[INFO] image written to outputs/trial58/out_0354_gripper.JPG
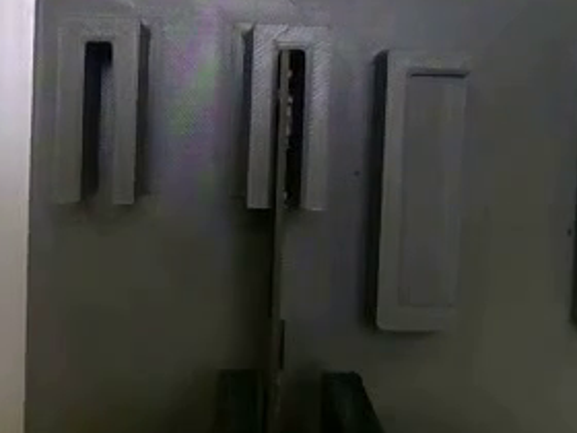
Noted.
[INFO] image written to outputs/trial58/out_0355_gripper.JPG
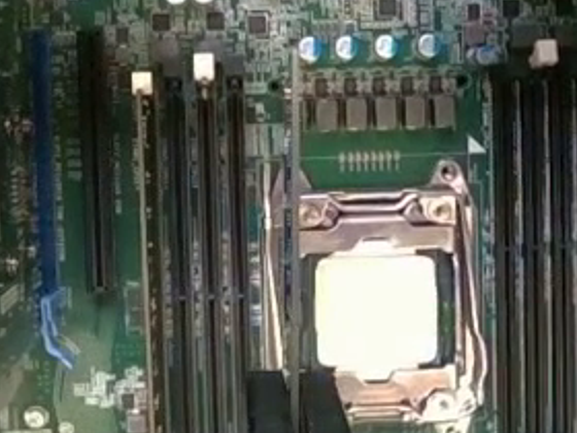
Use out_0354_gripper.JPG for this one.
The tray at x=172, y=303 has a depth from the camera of 17.4 centimetres.
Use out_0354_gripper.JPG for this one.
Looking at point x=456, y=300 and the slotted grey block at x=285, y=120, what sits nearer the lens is the slotted grey block at x=285, y=120.
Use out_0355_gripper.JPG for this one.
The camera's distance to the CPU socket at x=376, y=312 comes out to 28.9 centimetres.
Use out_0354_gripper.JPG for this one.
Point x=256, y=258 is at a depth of 17.5 centimetres.
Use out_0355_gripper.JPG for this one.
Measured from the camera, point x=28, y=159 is 25.5 centimetres away.
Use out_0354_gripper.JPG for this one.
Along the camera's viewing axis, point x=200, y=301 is 17.5 centimetres out.
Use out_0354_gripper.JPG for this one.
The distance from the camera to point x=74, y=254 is 17.0 centimetres.
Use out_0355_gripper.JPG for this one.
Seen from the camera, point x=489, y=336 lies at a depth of 30.1 centimetres.
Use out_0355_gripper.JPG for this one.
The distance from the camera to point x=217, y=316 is 28.7 centimetres.
